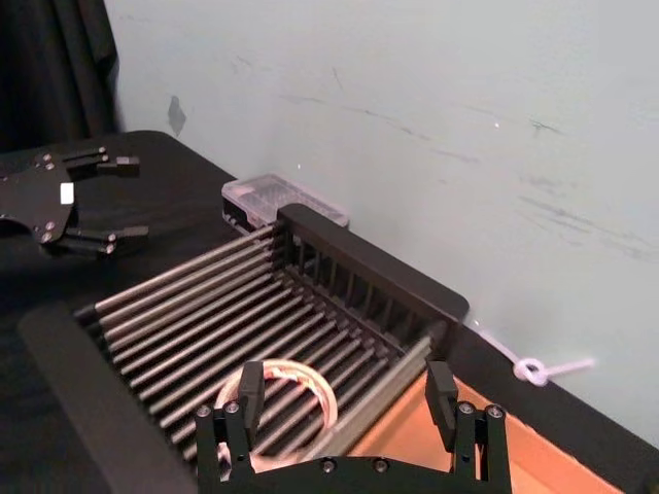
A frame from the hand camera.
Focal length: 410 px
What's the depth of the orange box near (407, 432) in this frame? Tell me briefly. From the viewpoint of this photo, the orange box near (407, 432) is 324 mm away.
